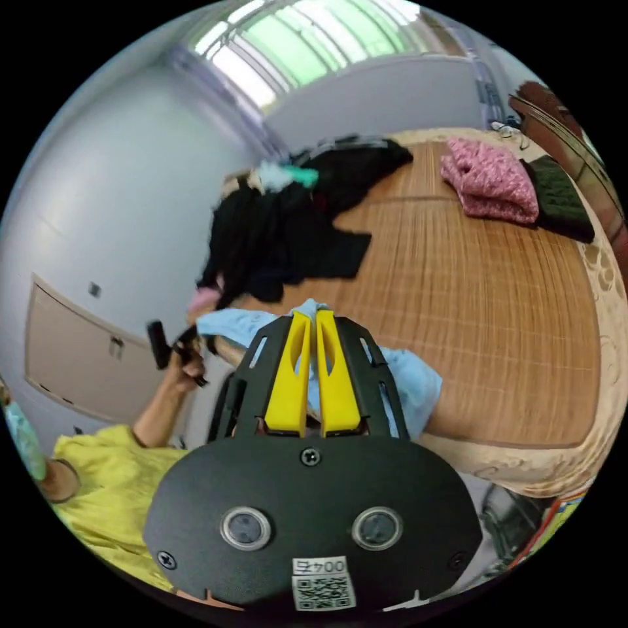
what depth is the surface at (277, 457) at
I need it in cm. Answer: I'd estimate 4 centimeters.
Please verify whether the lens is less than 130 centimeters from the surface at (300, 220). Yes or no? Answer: Yes
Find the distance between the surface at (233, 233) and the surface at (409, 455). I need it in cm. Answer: ~76 centimeters
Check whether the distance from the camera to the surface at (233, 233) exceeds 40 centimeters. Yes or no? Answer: Yes
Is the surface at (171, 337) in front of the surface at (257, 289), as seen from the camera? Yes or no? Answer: No
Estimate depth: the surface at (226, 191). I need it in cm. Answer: The depth is 64 centimeters.
